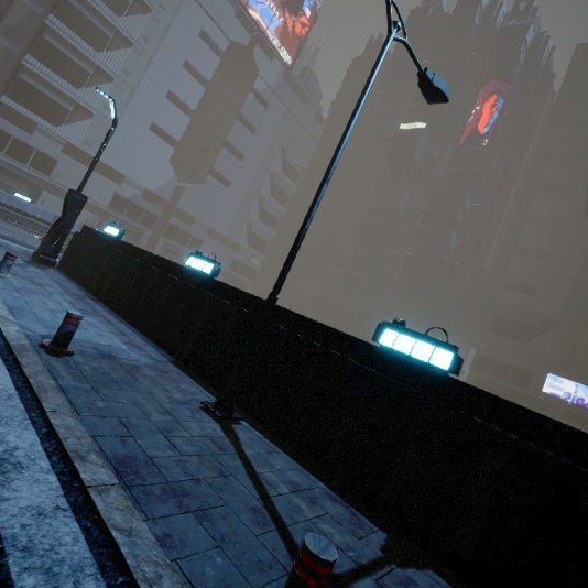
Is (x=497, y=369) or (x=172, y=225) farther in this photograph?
(x=172, y=225)

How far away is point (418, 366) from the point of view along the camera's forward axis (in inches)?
196

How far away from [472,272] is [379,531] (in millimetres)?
66899

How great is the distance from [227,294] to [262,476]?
14.4ft

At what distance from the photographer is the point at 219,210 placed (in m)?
68.7

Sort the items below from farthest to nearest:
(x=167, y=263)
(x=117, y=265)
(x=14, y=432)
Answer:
(x=117, y=265) > (x=167, y=263) > (x=14, y=432)

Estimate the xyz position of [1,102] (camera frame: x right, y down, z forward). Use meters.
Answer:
(-35.74, -23.48, 43.71)

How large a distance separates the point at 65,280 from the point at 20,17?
178 feet

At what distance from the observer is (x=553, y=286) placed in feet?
171

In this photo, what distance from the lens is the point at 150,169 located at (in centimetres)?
5763

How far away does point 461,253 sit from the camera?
62.0 m

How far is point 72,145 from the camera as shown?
5023 cm

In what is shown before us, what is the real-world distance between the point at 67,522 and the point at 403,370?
13.4 feet

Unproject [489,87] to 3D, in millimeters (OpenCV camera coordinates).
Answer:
(39179, -41423, 67883)

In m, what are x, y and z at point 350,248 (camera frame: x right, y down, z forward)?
(12.56, -10.18, 76.87)

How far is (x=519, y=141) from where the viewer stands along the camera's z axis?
6471cm

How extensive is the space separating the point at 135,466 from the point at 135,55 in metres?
64.6

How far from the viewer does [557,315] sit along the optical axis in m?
50.8

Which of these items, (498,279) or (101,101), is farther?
(498,279)

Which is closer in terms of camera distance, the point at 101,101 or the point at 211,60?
the point at 101,101

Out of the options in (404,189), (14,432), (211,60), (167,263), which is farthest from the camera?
(404,189)

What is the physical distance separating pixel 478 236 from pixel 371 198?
24.2 meters

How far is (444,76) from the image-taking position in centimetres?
7205
